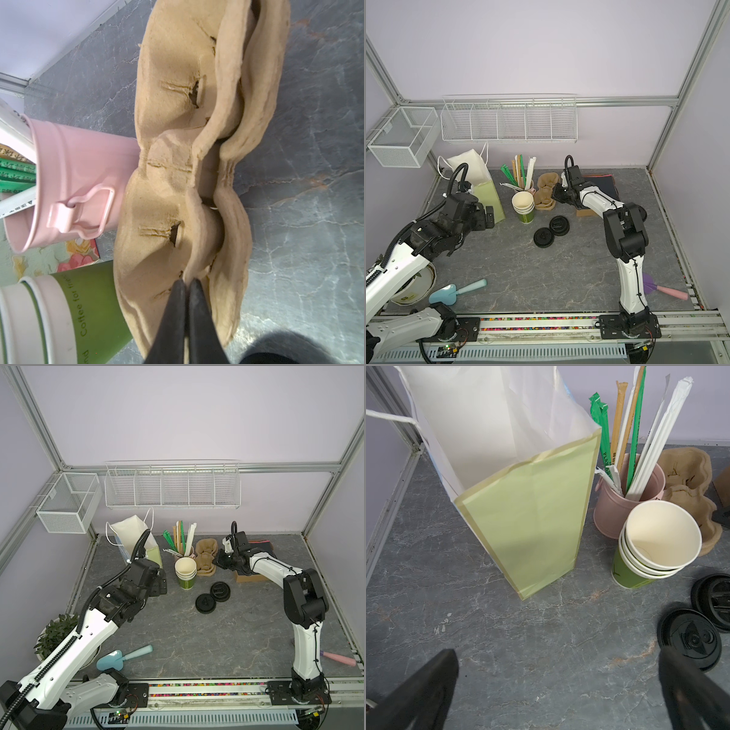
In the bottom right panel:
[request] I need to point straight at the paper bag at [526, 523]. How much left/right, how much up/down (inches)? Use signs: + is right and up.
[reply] -0.9, 0.9
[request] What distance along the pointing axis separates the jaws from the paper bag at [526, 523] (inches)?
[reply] 4.3
